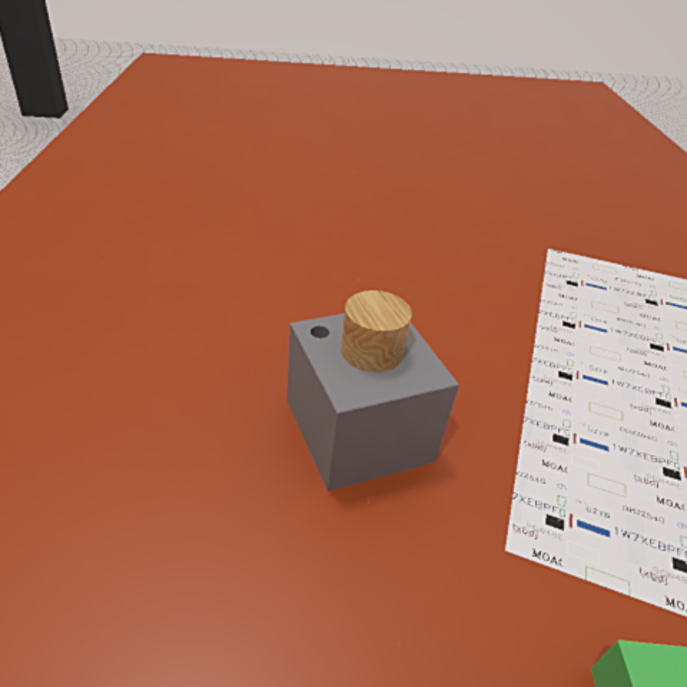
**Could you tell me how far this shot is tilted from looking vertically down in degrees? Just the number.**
50

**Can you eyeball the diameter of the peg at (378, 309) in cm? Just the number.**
3.0

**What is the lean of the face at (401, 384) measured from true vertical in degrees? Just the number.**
90

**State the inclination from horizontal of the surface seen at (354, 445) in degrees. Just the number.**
90

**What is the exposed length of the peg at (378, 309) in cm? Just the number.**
2.5

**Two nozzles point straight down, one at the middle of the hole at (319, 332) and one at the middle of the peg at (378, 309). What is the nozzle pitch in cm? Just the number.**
2.8

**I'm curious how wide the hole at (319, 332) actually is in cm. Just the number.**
1.0

